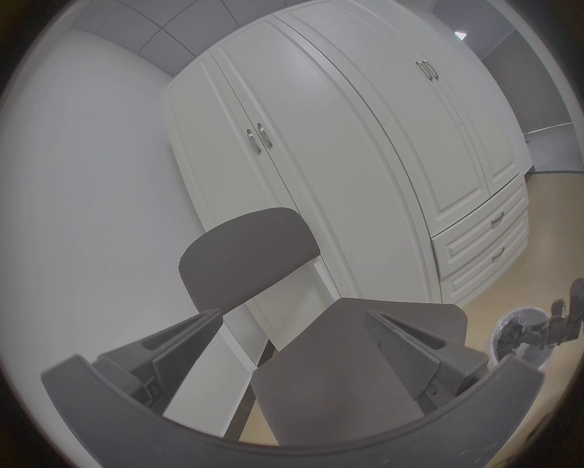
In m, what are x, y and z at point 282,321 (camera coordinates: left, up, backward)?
(0.042, -0.376, -0.631)

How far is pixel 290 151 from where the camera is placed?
1.668 ft

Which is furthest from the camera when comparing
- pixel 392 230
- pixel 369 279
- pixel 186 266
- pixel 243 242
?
pixel 369 279

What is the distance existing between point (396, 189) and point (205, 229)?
0.754 m

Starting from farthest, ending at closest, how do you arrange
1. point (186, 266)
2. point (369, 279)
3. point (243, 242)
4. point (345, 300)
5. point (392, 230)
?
point (369, 279)
point (392, 230)
point (345, 300)
point (243, 242)
point (186, 266)

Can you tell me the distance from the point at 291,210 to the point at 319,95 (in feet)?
1.435

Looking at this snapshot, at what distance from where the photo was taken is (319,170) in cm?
50.3

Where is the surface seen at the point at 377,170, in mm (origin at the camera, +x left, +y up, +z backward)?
(-286, 214, -466)

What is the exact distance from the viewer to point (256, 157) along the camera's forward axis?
533 millimetres

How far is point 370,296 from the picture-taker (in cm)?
54.6

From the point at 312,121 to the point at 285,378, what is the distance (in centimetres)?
73.2

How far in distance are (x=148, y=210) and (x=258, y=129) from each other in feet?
2.118

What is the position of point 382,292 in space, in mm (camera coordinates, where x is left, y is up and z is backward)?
(-350, -223, -535)

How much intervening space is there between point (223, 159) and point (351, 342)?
0.714 metres

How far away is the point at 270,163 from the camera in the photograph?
52.9 cm

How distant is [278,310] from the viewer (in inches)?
24.55

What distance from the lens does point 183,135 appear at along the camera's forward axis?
57.4cm

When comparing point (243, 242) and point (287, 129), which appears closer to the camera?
point (243, 242)

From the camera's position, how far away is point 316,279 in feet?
1.866

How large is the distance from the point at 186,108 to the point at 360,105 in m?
0.777

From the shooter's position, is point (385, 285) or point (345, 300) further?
point (385, 285)

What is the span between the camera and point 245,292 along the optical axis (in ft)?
1.193

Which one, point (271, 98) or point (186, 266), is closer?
point (186, 266)
